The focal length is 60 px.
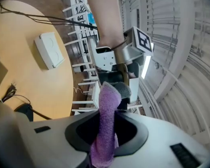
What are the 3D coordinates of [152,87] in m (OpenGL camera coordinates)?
(1.999, -0.151, -2.100)

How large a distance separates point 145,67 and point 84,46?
2.740m

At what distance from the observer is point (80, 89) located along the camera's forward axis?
229.1 centimetres

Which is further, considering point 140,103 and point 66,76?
point 140,103

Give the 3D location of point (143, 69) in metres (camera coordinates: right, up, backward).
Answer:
(1.313, 0.469, -1.776)

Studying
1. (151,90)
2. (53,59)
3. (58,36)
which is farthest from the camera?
(151,90)

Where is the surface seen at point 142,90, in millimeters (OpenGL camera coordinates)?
(1717, -302, -2472)

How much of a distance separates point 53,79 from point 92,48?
0.462 meters

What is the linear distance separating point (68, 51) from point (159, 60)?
3.088m

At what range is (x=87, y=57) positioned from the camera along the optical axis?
2.880 metres

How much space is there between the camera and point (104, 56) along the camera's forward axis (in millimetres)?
127

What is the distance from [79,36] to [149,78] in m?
3.537

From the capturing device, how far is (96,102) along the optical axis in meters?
1.656

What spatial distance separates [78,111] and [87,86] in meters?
1.580

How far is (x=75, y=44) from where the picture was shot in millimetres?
1935

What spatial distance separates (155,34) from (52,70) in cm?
292.2

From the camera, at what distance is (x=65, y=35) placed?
51.92 inches

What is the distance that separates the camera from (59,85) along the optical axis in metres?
0.454

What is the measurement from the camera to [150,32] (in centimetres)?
151.3

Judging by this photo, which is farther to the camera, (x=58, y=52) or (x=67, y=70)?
(x=67, y=70)

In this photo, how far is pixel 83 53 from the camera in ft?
8.197

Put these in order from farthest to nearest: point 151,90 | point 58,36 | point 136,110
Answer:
point 151,90 → point 136,110 → point 58,36
